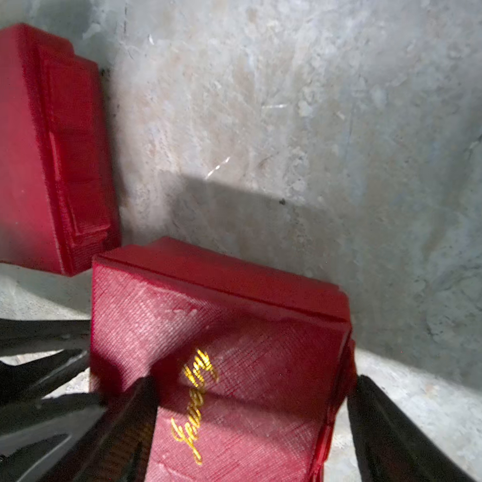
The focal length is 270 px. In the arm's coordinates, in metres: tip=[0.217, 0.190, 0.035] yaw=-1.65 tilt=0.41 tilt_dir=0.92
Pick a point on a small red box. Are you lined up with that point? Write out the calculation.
Small red box: at (0, 94)
Spot straight below the gripper: (249, 392)
Offset right in the picture ≈ -0.097 m
Offset up in the picture ≈ 0.095 m
Picture right, in the arm's axes = (cos(yaw), sin(yaw)) = (cos(-1.65), sin(-1.65)) = (-0.079, -0.997)
Picture up, in the arm's axes = (-sin(yaw), cos(yaw)) = (0.997, -0.079)
Move = offset right × picture right + offset up × picture up = -0.097 × (-0.079, -0.997) + 0.095 × (0.997, -0.079) = (0.102, 0.089) m
Goal = tip + move = (0.217, 0.190) + (0.102, 0.089) = (0.319, 0.279) m
Distance to move = √(0.102² + 0.089²) = 0.135 m
Lined up (within 0.02 m)? 0.135 ≥ 0.02, so no
